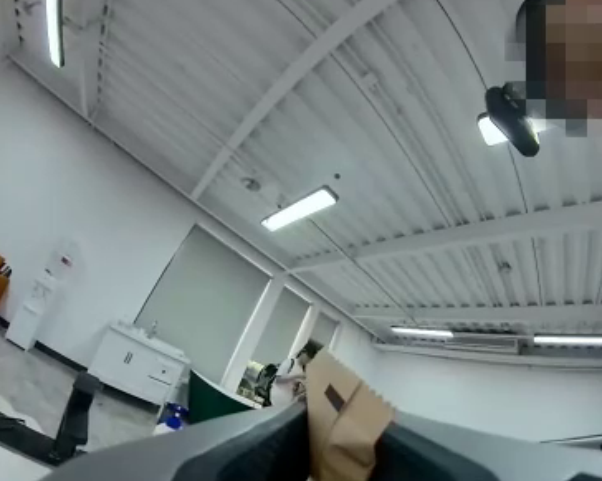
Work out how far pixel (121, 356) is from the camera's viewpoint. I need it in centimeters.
234.5
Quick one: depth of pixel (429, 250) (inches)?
96.1
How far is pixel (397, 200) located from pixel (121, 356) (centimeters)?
343.5
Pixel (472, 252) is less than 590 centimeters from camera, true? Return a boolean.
true
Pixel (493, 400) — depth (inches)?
121.9
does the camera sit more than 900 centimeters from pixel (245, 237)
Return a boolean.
false
